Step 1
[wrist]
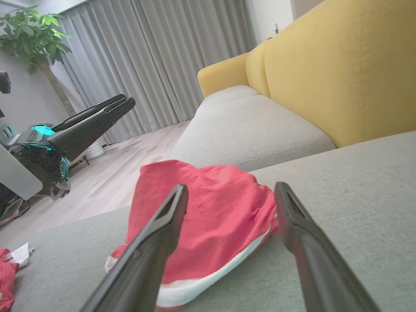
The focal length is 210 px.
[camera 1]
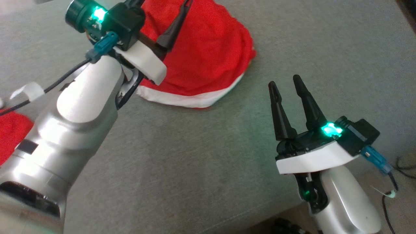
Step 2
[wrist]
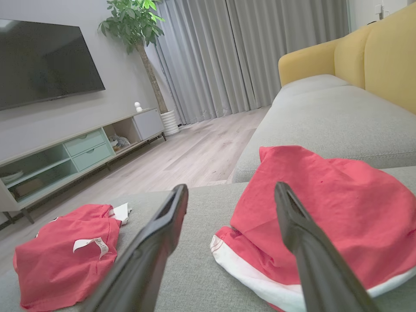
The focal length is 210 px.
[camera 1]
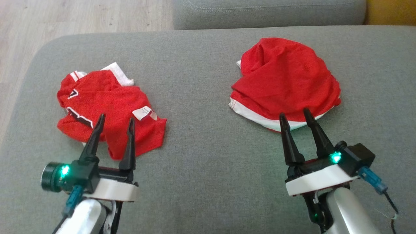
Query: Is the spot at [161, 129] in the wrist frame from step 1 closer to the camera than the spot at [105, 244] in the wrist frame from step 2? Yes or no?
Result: No
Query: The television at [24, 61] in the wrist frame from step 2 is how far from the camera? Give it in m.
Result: 2.06 m
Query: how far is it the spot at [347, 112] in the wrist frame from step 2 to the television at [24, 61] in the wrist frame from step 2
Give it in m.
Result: 2.60 m
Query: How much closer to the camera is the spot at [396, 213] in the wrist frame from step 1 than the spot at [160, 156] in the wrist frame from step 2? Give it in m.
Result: 2.22 m
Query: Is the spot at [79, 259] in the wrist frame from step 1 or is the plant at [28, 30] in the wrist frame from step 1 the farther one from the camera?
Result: The plant at [28, 30] in the wrist frame from step 1
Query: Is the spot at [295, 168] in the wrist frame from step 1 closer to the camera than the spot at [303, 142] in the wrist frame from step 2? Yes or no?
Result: Yes
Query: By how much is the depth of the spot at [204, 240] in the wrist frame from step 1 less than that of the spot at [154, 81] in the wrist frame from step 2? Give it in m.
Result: 3.13 m
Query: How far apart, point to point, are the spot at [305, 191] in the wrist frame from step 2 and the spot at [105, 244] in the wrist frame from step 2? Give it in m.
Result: 0.29 m
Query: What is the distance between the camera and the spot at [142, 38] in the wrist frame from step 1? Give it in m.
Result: 3.38 m
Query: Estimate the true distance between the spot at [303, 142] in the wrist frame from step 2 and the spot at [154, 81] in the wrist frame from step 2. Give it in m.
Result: 3.13 m
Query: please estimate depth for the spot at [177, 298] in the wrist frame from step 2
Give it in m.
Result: 0.22 m
